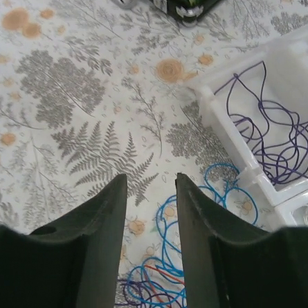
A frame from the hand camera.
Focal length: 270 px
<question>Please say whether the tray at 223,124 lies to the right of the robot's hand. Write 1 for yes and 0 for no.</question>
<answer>1</answer>
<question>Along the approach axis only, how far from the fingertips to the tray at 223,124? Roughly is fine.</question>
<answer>The axial distance from the jaws to the tray at 223,124 is 12 centimeters.</answer>
